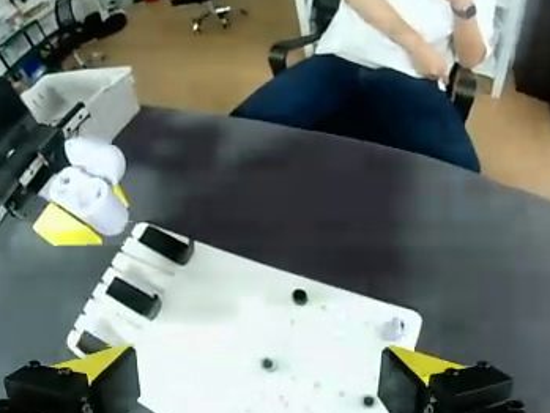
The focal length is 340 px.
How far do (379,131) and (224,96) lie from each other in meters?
1.289

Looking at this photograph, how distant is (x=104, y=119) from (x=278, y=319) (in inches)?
15.43

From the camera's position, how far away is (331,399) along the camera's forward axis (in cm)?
21.3

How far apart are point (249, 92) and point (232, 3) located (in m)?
1.802

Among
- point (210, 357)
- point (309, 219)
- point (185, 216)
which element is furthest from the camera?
point (185, 216)

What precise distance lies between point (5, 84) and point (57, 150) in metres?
0.071

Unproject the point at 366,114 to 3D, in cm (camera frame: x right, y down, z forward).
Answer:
(23.0, -23.7, 80.5)

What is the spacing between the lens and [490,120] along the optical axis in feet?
4.552

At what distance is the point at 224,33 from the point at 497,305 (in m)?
2.725

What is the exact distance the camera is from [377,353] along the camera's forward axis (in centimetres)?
22.7

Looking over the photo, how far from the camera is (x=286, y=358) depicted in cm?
23.8

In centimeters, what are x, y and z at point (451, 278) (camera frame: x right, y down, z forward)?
(15.4, 5.9, 25.6)

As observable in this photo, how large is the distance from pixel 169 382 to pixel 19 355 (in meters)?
0.214

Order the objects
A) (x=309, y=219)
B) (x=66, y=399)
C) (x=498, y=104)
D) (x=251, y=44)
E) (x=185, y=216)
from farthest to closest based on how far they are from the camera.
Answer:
(x=251, y=44) > (x=498, y=104) > (x=185, y=216) > (x=309, y=219) > (x=66, y=399)

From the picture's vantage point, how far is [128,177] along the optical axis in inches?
16.13

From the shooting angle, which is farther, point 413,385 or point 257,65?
point 257,65

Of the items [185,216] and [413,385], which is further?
[185,216]

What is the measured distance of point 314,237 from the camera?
0.306 metres

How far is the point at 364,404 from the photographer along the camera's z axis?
0.650 feet

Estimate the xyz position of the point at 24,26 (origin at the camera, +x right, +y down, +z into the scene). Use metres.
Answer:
(-2.925, -2.240, 2.685)

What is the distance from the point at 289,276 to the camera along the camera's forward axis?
27.9 centimetres

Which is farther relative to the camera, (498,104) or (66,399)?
(498,104)

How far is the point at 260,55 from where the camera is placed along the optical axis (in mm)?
2079
